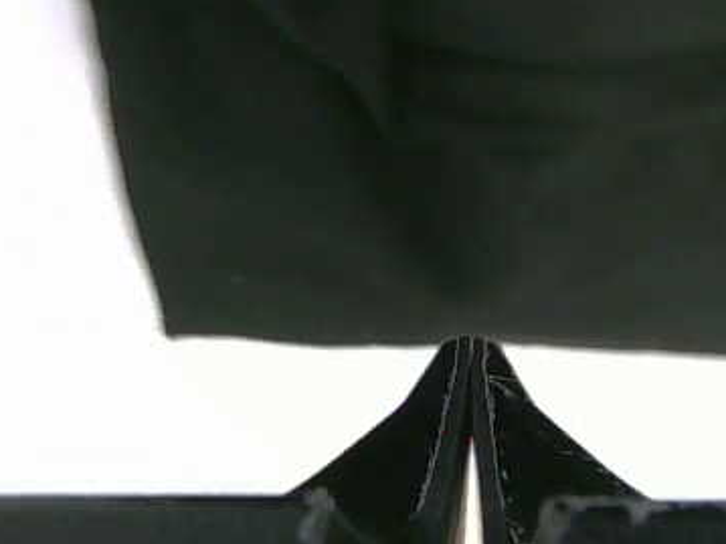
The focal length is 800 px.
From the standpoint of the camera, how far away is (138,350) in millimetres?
211

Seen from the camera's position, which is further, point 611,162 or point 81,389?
point 81,389

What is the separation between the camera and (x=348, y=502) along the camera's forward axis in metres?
0.076

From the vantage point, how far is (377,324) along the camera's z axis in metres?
0.184

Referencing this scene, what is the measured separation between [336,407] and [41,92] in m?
0.108

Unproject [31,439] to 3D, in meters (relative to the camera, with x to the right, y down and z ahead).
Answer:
(-0.092, 0.047, 0.232)

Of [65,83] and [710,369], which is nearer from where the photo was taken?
[65,83]

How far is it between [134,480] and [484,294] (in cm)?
12.9

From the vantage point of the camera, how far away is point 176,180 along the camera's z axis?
0.165m

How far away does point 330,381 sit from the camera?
217mm

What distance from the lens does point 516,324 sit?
0.180 meters

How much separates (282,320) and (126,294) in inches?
1.60

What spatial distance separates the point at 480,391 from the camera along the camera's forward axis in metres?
0.112

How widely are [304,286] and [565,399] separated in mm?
88

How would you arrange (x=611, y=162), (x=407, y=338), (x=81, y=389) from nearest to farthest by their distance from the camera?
(x=611, y=162)
(x=407, y=338)
(x=81, y=389)

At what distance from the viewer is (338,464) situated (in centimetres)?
8.9

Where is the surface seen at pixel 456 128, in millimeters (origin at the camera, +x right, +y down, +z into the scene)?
(17, -27, 152)

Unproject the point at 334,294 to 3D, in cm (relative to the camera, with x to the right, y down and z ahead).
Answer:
(-0.7, 0.5, 17.9)

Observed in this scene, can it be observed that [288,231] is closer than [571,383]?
Yes

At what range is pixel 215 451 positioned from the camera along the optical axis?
235 mm

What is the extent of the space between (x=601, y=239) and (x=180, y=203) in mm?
89

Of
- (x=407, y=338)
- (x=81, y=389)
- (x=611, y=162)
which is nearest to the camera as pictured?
(x=611, y=162)
